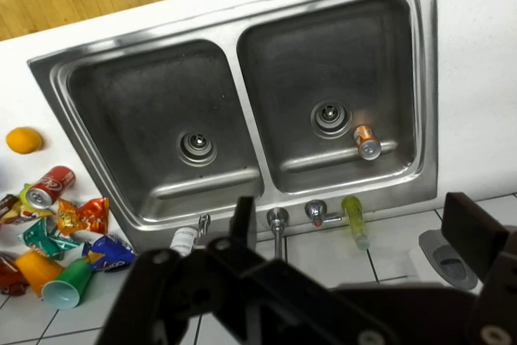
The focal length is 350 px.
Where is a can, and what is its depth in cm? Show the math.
Pixel: (47, 189)
Edges: (41, 178), (59, 196)
Size in the image = √((59 - 41)² + (196 - 178)²) = 25 px
Real size ≈ 5.5 cm
Depth = focal length · real size / size in the image = 350 · 5.5 / 25 = 77.0 cm
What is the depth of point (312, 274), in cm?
82.6
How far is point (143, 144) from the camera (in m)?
0.951
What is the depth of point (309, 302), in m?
0.081
